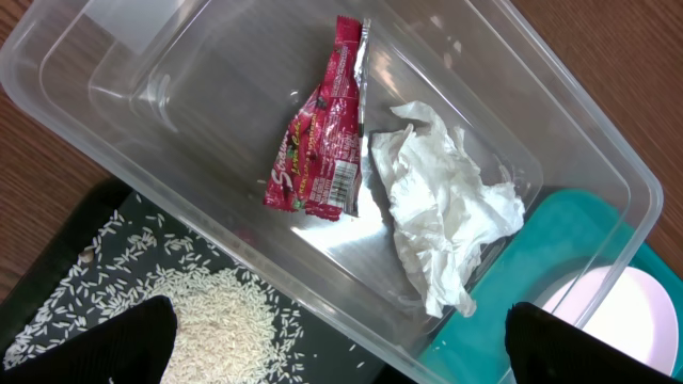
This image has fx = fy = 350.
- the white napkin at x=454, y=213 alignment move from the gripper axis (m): right by 0.081 and down by 0.054
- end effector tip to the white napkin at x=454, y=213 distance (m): 0.181
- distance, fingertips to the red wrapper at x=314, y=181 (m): 0.164
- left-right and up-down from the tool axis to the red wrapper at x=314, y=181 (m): left by 0.022 and down by 0.031
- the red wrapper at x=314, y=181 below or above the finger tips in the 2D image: above
